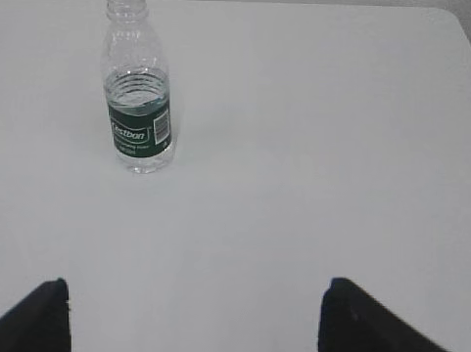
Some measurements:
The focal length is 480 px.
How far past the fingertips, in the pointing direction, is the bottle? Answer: 0.309 metres
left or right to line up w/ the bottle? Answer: left
